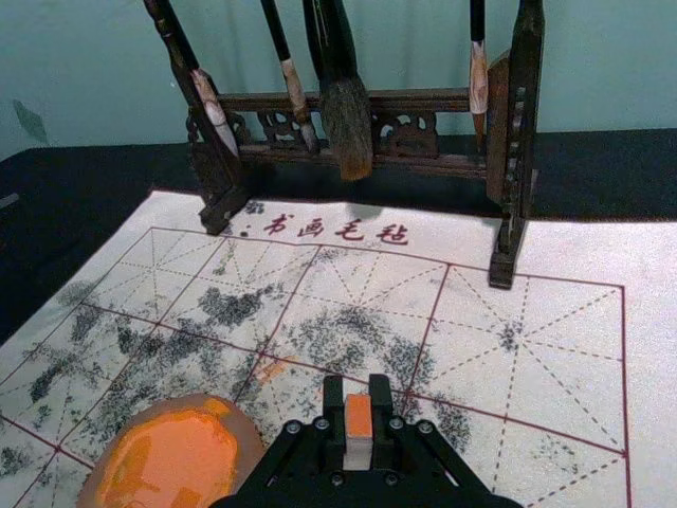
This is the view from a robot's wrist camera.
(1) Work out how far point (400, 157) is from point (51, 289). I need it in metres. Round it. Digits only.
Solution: 0.34
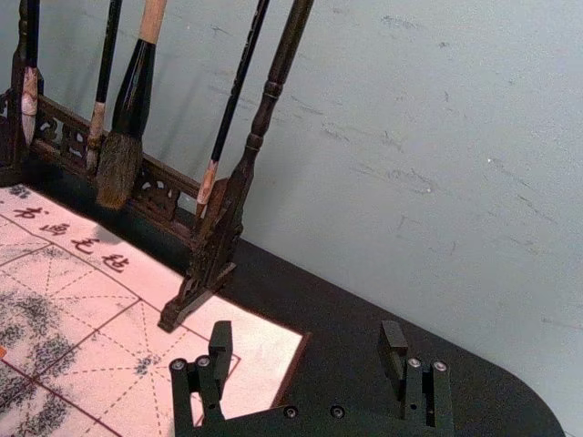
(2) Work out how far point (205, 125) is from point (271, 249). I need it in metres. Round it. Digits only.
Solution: 0.17
